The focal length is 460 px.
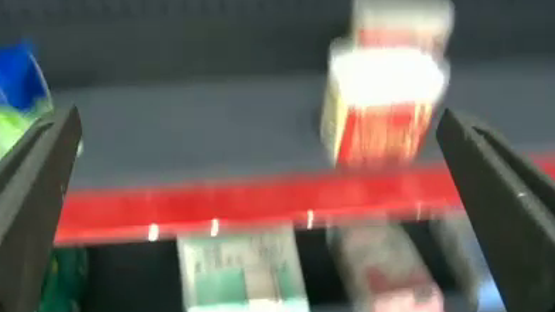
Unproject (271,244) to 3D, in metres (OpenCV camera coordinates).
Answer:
(-0.011, 0.128, 0.684)

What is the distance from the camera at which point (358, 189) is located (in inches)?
15.55

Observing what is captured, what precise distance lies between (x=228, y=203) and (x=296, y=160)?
0.218 ft

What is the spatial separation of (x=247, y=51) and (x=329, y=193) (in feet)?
0.68

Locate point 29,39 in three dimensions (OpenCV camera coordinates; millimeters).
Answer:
(-286, -135, 508)

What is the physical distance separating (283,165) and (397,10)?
17.9 cm

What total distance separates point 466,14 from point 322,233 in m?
0.41

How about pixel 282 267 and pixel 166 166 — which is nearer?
pixel 166 166

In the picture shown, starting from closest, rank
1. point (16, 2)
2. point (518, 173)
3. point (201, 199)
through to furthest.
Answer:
1. point (518, 173)
2. point (201, 199)
3. point (16, 2)

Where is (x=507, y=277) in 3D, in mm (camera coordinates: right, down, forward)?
(49, 26, 107)

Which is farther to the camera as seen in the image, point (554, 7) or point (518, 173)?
point (554, 7)

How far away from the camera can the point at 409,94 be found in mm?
353

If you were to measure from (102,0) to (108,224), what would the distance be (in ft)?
1.00

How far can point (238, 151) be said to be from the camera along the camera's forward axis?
395mm

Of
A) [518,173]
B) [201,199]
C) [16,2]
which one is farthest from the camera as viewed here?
[16,2]

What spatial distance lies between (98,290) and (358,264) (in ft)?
1.33

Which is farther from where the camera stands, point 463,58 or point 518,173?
point 463,58

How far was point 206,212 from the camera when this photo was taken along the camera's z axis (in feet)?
1.23

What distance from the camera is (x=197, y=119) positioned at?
16.67 inches

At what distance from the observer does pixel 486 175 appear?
0.11 metres

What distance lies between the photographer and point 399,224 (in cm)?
81.3

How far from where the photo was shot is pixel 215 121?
424mm

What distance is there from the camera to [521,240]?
0.10 metres
